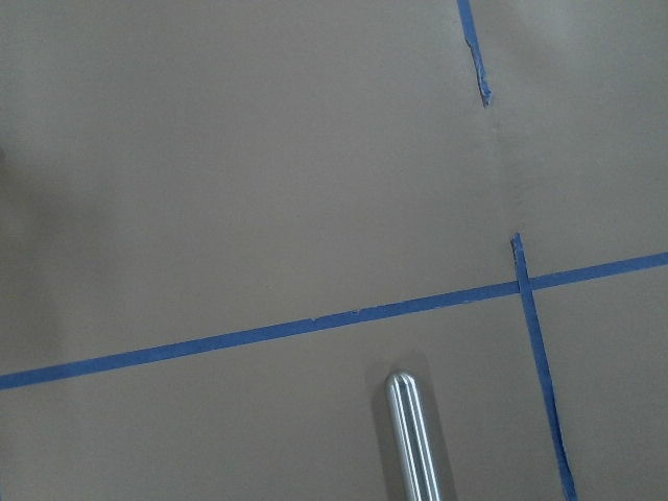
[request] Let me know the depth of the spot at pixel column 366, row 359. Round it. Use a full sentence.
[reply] The distance between the lens and the spot at pixel column 366, row 359 is 14 inches.
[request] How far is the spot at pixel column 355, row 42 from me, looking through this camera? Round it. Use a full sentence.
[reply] The distance between the lens and the spot at pixel column 355, row 42 is 15 inches.
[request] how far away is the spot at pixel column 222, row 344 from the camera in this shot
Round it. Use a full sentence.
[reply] The spot at pixel column 222, row 344 appears at a camera distance of 14 inches.
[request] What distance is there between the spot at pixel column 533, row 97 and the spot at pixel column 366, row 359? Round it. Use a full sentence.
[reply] distance from the spot at pixel column 533, row 97 to the spot at pixel column 366, row 359 is roughly 10 inches
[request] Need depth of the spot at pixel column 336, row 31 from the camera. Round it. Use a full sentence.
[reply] The scene depth at the spot at pixel column 336, row 31 is 15 inches.
